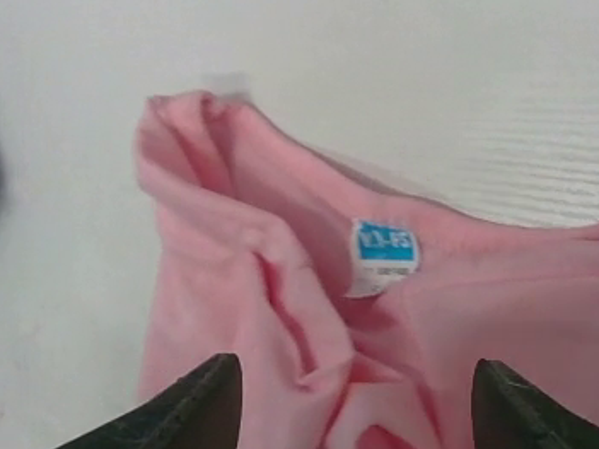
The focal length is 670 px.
**Measure how far the rumpled collar at 543,308 and point 292,354 are from each other. Tell me briefly.**
They're about 8.3 centimeters apart.

**Checking: how far is the rumpled collar at 543,308 from my camera right now? Tell me briefly.**
Roughly 18.1 centimeters.

**How do point 548,352 and point 176,46 compare, which is closer to the camera? Tell me briefly.**
point 548,352

